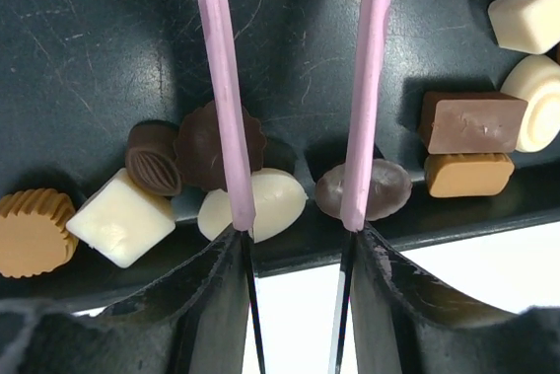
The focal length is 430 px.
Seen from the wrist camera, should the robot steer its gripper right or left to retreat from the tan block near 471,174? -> left
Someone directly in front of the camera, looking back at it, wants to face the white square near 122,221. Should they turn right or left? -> right
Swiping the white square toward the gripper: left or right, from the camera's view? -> right
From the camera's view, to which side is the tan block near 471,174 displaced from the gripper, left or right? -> right
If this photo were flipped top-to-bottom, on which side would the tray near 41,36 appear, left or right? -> left
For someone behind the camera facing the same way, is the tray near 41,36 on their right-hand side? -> no
